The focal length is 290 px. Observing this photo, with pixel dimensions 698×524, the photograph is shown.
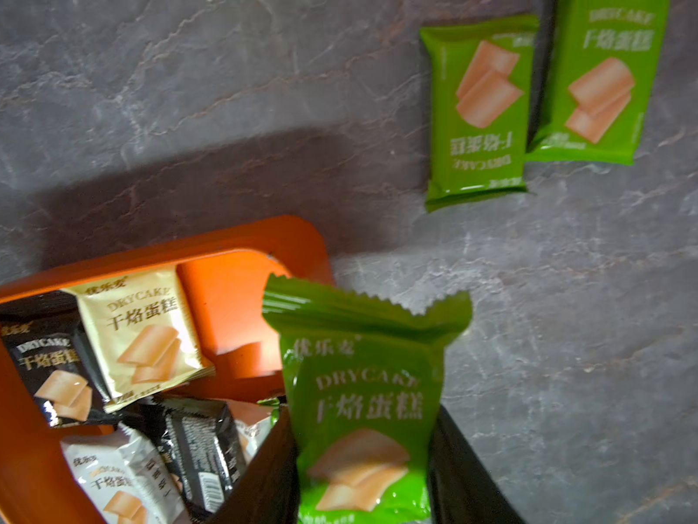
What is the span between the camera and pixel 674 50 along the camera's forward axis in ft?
0.435

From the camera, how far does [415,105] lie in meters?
0.148

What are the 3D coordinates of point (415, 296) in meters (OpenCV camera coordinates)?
(0.041, 0.019, 0.176)

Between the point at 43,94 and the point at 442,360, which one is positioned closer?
the point at 442,360

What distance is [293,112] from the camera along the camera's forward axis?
6.02 inches

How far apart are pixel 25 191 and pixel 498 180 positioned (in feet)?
0.853

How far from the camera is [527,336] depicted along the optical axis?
17.8cm

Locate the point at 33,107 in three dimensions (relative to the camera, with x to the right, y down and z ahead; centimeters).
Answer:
(-16.7, -7.6, 16.1)

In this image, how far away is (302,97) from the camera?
0.493 feet

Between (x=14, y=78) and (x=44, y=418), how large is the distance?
17.6 centimetres

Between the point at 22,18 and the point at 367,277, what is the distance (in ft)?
0.696

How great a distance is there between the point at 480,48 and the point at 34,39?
21.8cm

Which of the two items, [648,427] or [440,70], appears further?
[648,427]

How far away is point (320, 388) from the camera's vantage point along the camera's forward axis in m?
0.075

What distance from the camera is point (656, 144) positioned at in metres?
0.144

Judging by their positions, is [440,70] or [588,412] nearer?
[440,70]

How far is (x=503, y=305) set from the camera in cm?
17.4

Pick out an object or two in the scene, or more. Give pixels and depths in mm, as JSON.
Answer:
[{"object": "green packet", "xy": [357, 363], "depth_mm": 74}]
